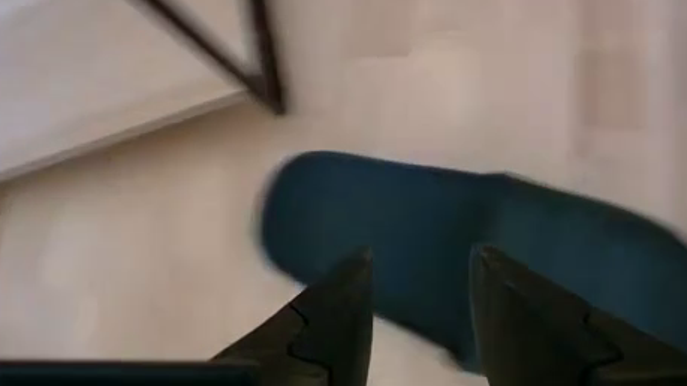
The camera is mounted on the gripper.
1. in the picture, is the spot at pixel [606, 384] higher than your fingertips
no
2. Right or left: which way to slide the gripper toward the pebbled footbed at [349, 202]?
left
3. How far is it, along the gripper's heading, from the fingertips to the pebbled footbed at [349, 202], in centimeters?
14.8 centimeters
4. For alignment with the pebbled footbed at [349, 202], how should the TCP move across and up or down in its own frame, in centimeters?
1.9 centimeters to the left and 4.4 centimeters down
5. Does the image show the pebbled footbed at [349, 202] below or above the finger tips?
above
